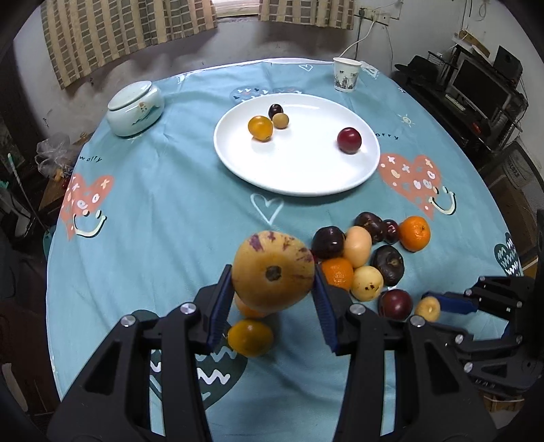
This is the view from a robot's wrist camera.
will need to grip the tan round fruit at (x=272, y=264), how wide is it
4.3 cm.

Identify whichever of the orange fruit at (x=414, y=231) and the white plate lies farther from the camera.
The white plate.

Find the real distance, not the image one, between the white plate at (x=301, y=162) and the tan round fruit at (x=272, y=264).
22.6 cm.

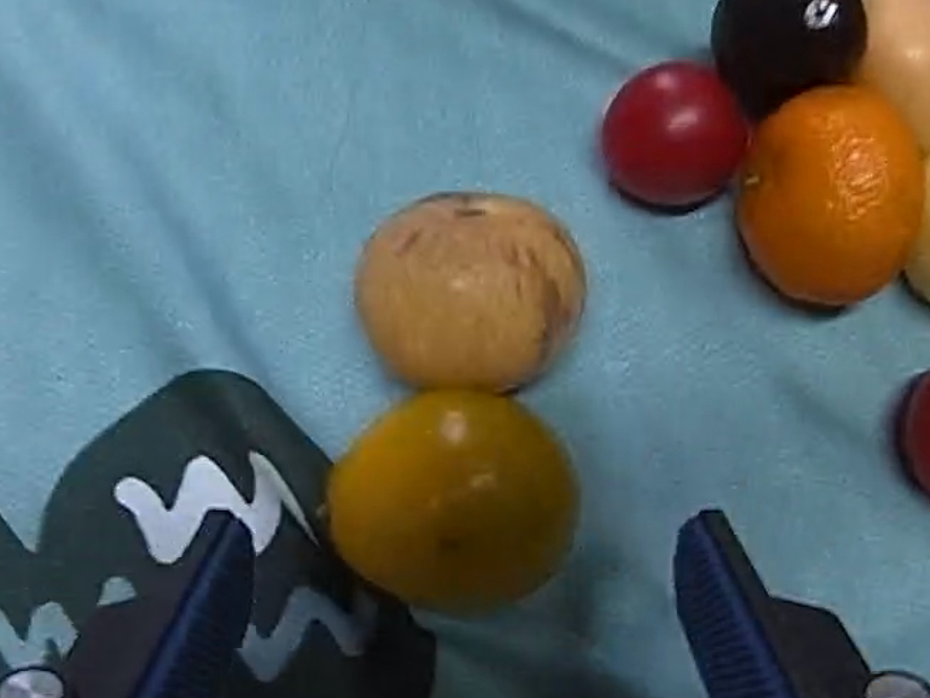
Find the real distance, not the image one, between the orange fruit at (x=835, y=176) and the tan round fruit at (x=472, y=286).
7.3 cm.

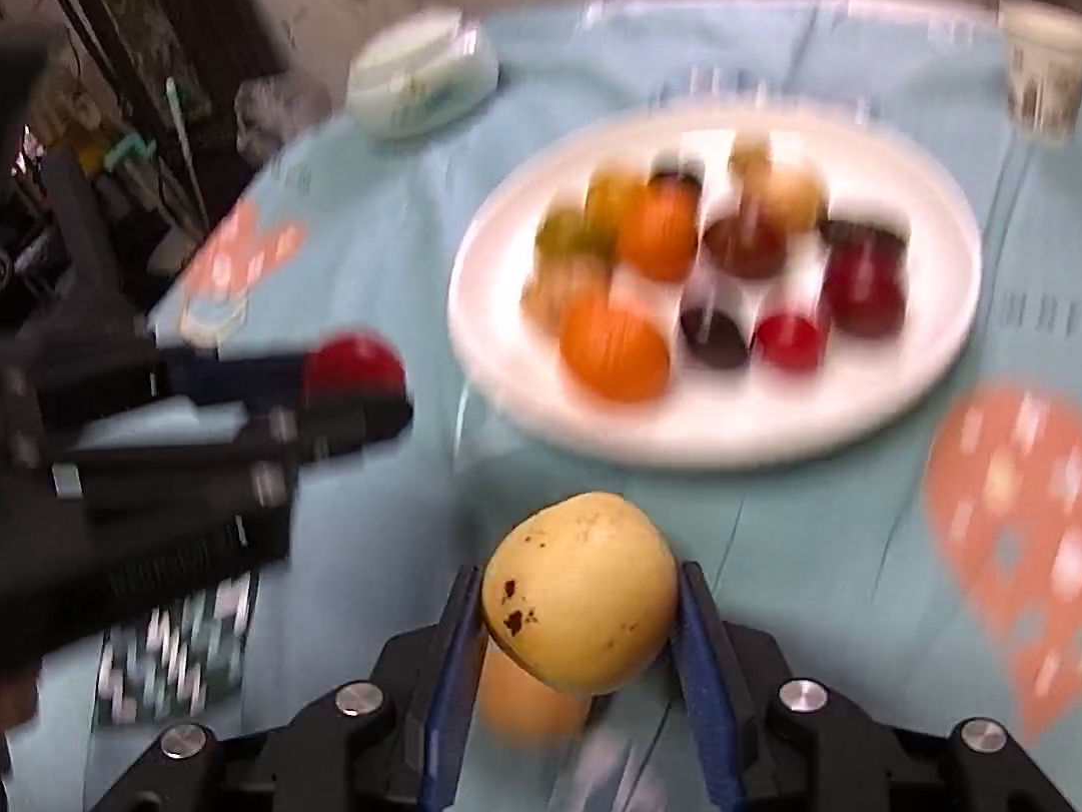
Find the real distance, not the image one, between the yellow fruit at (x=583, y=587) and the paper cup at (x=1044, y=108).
42.1 cm.

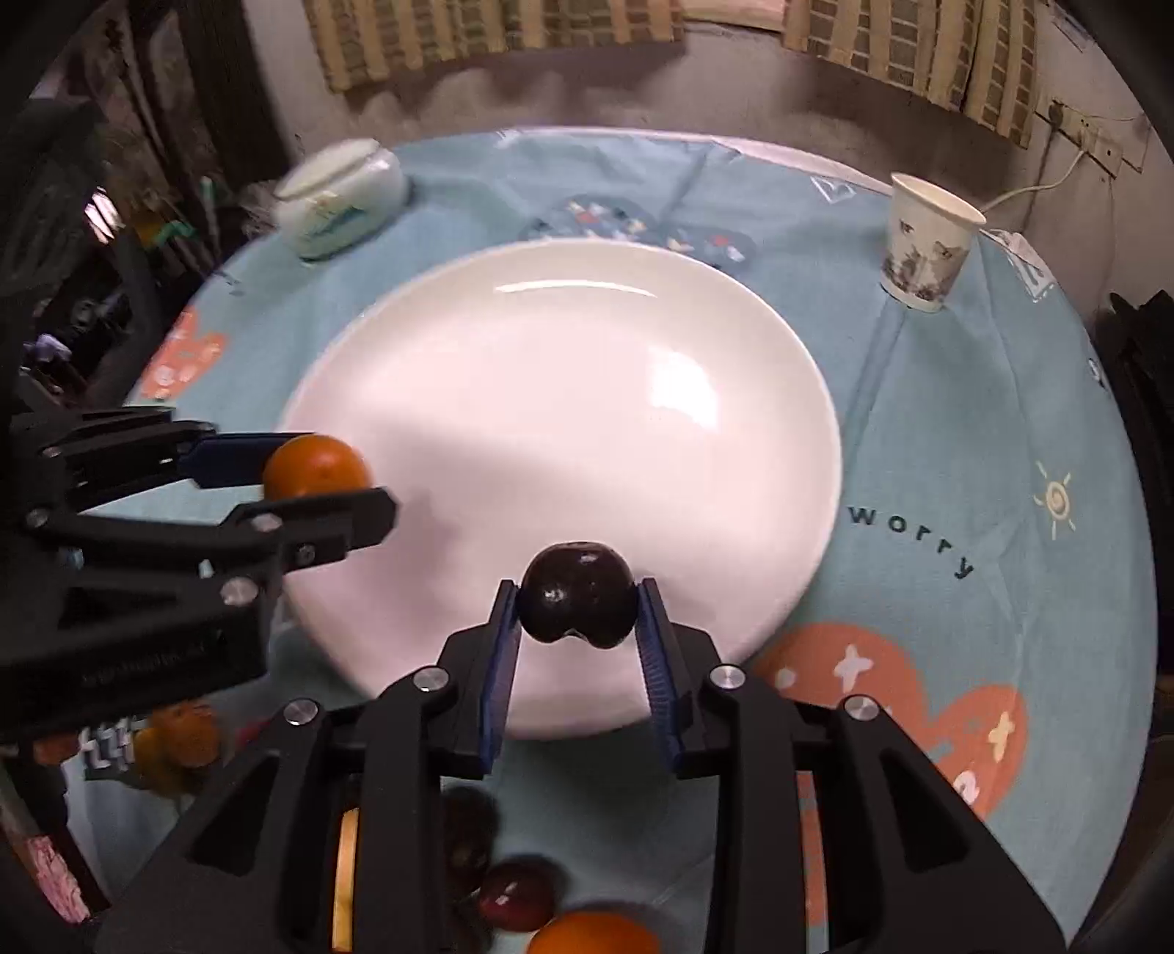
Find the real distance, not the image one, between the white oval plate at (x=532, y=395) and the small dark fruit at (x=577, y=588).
12.8 cm.

